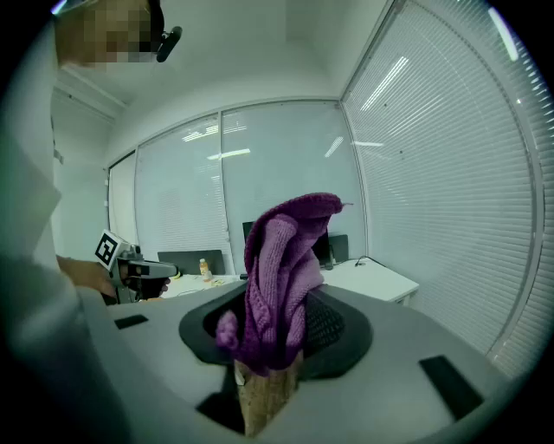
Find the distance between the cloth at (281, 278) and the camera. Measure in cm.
8.3 centimeters

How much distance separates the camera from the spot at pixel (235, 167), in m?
1.122 meters

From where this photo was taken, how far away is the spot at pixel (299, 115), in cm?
110.6 centimeters

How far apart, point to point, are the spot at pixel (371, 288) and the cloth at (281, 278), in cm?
88.2 centimeters

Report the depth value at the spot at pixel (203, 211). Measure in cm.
112.7 centimeters

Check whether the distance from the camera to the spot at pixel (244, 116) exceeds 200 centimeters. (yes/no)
no

